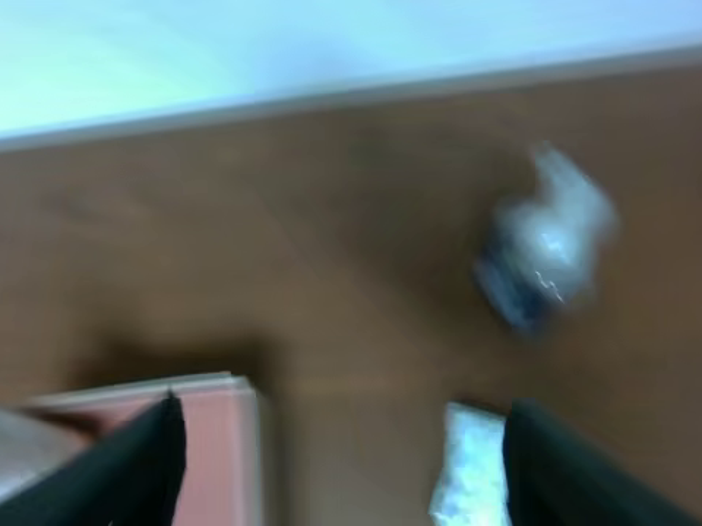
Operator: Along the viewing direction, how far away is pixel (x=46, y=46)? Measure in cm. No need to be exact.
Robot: It's 45 cm away.
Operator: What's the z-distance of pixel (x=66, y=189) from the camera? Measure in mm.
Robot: Close to 498 mm.
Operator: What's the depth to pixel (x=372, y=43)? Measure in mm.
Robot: 516 mm, roughly.
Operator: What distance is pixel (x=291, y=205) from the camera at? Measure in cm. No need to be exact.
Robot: Maybe 48 cm.
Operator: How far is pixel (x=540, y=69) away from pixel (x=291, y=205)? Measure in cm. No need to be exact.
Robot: Around 33 cm, point to point.
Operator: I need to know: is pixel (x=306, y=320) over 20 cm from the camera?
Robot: yes
